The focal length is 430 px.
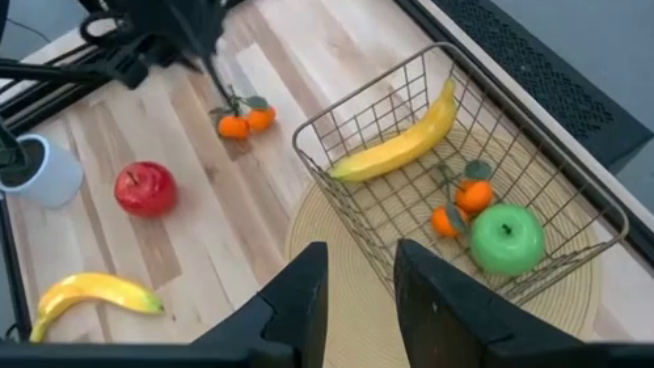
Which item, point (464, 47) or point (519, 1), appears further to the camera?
point (519, 1)

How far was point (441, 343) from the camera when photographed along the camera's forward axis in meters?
0.074

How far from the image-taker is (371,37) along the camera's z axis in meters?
0.682

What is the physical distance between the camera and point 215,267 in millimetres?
577

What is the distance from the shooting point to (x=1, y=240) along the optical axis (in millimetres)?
663

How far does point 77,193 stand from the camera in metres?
0.671

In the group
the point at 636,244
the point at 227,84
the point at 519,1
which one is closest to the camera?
the point at 636,244

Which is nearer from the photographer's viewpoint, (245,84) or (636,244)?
(636,244)

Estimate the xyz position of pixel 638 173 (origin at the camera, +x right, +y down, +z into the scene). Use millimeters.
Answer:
(1000, -34, 1366)

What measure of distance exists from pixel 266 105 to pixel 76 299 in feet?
1.252

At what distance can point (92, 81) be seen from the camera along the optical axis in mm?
746

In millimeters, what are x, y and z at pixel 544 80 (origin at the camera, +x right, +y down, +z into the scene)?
(464, -221, 909)

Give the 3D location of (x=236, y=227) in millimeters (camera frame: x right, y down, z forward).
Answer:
(-129, 61, 595)

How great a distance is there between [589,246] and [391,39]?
406mm

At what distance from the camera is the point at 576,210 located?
519 millimetres

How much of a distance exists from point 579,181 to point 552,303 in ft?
0.505

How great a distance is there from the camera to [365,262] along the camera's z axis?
54.2 cm

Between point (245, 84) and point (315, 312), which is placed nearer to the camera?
point (315, 312)

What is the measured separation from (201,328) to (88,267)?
0.690ft

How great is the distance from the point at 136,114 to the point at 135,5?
1.340ft

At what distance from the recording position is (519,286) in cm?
48.7

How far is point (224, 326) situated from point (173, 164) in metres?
0.639

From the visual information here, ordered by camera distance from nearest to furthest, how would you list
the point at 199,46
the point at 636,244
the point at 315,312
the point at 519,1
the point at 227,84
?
the point at 315,312
the point at 199,46
the point at 636,244
the point at 227,84
the point at 519,1
